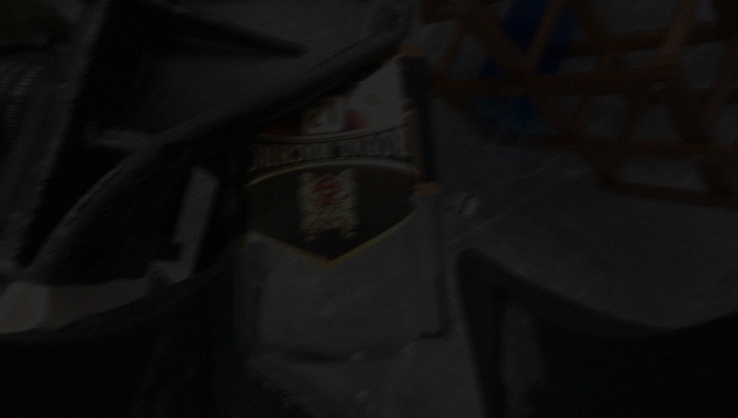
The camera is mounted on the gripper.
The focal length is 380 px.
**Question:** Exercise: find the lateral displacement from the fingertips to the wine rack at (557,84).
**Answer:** 15.1 cm right

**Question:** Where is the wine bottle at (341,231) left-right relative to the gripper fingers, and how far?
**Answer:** 0.4 cm left

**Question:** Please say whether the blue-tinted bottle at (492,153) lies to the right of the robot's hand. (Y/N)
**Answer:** Y

